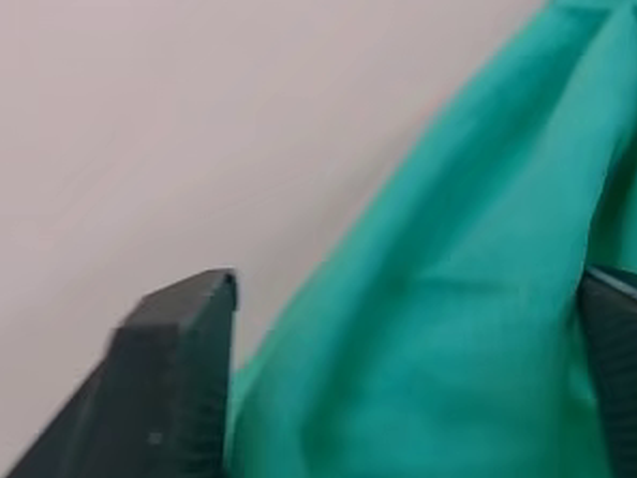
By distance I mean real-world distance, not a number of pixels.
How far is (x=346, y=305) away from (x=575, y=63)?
0.133 ft

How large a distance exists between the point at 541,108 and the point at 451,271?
0.02 m

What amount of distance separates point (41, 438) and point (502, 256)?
5.2 cm

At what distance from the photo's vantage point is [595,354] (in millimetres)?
85

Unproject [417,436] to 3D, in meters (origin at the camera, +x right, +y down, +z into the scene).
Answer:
(0.010, 0.021, 0.090)

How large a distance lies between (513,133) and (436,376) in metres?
0.03

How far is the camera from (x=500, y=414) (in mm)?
88

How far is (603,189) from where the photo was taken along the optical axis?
9.9cm

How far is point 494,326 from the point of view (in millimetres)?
90

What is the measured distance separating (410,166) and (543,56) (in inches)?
0.83

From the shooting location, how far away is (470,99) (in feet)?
0.34

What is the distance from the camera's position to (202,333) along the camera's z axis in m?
0.07

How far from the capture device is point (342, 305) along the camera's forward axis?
0.09 m

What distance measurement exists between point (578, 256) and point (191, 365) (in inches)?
1.71

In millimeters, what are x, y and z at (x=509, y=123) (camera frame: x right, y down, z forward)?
(23, -14, 102)

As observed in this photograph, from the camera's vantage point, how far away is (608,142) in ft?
0.31

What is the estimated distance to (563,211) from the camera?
9.2 cm

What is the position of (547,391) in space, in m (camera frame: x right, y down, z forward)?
(0.024, 0.016, 0.088)
